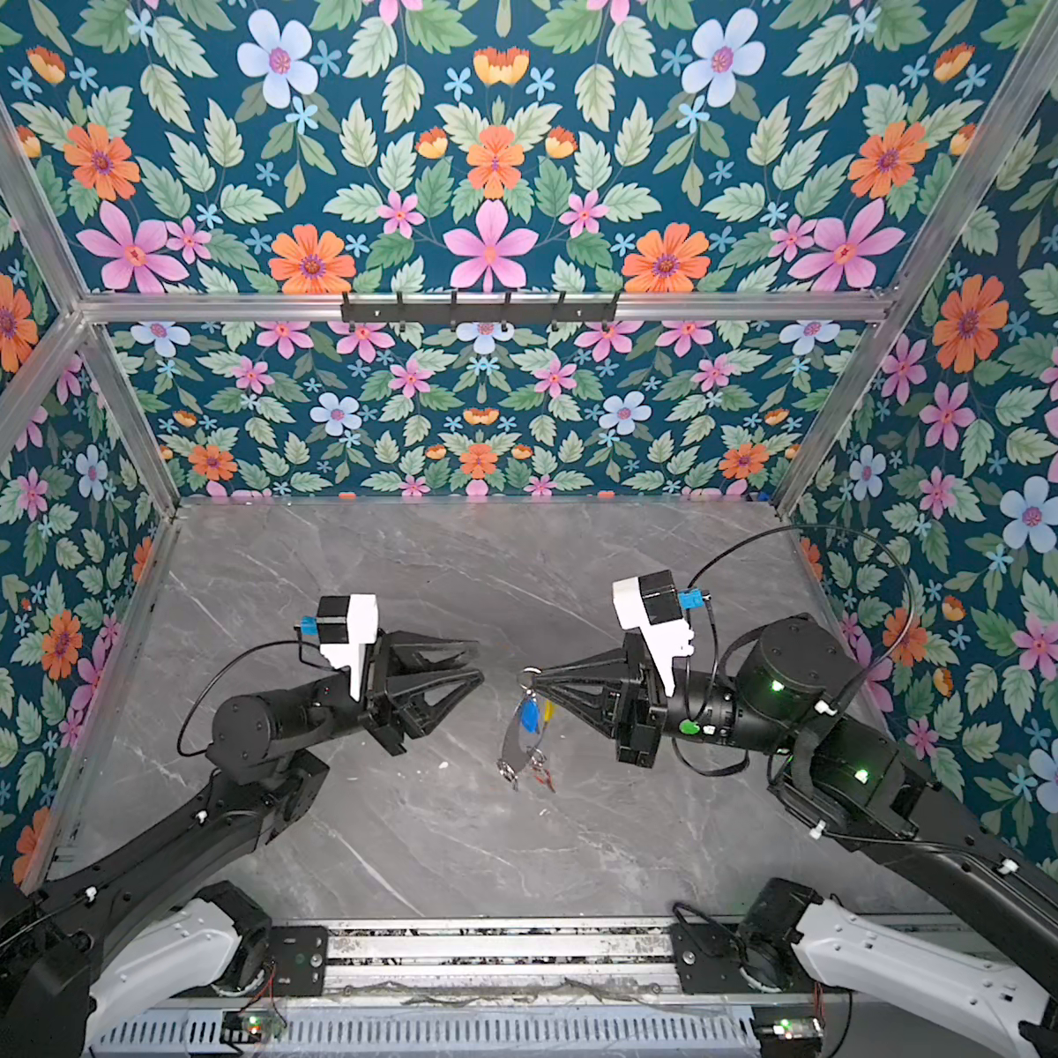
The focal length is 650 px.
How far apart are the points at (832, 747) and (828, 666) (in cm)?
9.0
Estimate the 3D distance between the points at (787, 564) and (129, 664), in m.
1.129
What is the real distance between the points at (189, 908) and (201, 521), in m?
0.748
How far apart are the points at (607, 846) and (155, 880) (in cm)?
57.4
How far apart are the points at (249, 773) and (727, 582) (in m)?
0.882
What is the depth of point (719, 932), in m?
0.769
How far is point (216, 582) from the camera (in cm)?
111.3
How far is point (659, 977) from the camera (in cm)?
74.6
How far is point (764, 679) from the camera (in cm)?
45.5
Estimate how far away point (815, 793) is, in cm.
46.7
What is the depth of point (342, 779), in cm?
89.8
